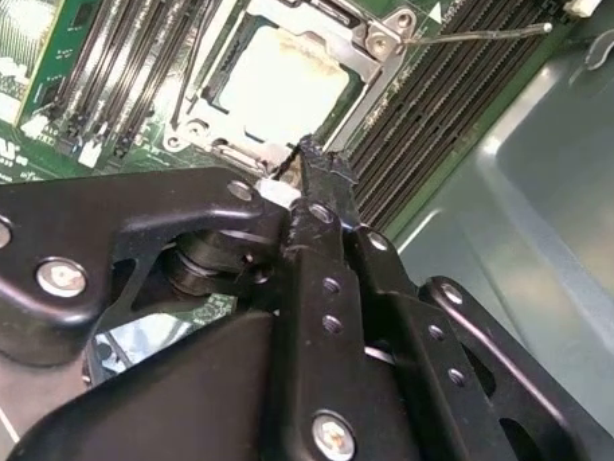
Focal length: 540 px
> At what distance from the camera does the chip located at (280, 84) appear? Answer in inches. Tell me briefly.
8.4 inches.
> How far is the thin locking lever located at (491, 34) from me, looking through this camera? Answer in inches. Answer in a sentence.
That's 8.3 inches.
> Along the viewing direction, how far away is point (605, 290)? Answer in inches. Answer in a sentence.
Its depth is about 6.5 inches.
